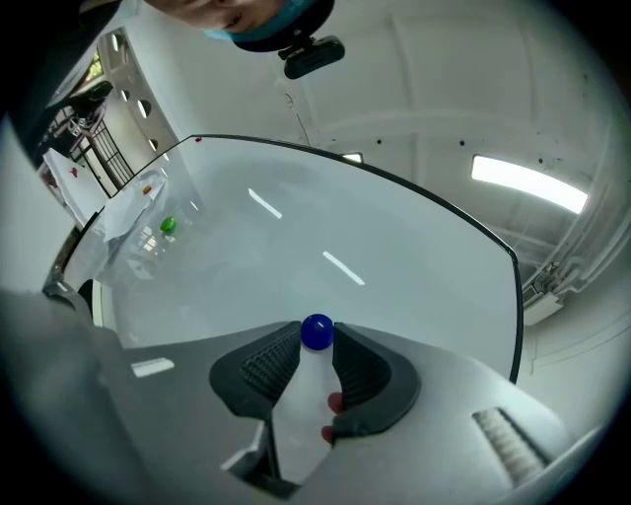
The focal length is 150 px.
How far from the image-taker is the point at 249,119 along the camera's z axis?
171.6cm

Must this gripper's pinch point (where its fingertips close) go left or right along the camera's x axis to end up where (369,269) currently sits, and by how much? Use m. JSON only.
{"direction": "right", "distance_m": 0.060}

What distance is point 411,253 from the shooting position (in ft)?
0.509

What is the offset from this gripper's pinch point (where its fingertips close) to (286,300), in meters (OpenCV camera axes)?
(-0.021, -0.006, 0.025)

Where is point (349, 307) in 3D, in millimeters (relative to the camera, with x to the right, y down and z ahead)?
(30, 52, 128)

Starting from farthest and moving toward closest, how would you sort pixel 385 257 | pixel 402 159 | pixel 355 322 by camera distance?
pixel 402 159 → pixel 385 257 → pixel 355 322

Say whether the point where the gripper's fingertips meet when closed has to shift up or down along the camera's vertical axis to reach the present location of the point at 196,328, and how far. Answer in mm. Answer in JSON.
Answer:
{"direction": "down", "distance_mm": 25}

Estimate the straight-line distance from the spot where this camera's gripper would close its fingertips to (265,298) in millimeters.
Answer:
49

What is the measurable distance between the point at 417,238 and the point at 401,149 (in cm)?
212.7

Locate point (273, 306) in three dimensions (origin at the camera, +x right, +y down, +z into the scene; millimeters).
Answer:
(-40, 52, 129)

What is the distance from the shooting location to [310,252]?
0.157 metres

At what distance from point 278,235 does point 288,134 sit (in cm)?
230.9

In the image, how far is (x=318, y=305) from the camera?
0.424 feet

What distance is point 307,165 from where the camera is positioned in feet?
0.809

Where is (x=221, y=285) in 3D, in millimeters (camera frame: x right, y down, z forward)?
(-99, 37, 137)

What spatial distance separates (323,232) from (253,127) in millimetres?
2679

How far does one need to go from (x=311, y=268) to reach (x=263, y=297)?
0.175 feet

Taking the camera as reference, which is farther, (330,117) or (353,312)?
(330,117)

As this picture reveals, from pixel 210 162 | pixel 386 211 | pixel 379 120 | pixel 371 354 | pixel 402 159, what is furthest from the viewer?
pixel 402 159

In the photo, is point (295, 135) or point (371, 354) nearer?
point (371, 354)

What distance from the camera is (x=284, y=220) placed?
18.0 cm

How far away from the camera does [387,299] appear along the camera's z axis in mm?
131

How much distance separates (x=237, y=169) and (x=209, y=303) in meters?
0.251

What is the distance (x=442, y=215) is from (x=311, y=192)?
205mm

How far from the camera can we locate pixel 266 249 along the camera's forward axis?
0.522ft

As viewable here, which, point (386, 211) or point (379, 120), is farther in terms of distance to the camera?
point (379, 120)

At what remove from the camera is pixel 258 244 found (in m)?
0.162
